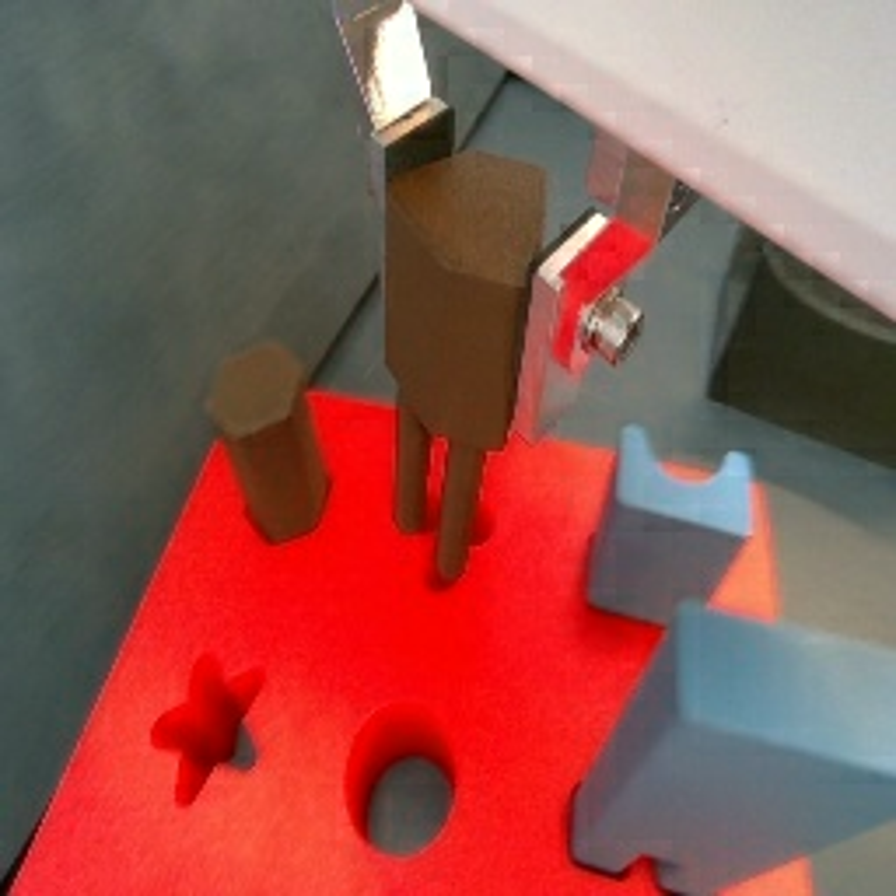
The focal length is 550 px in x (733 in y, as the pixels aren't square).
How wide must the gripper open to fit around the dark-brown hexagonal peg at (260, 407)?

3 centimetres.

